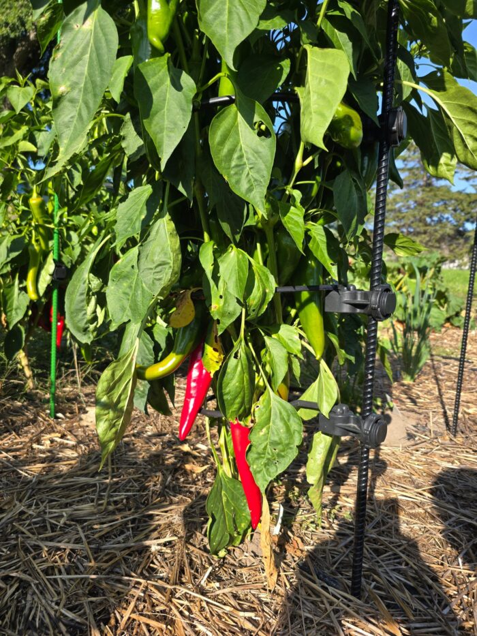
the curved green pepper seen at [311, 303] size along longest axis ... 15.2 centimeters
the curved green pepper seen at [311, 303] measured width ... 3.7 centimeters
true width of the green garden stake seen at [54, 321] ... 1.0 centimeters
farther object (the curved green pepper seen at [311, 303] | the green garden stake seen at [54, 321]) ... The green garden stake
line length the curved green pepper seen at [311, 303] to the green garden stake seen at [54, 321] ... 83.0 centimeters
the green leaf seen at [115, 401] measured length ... 17.0 centimeters
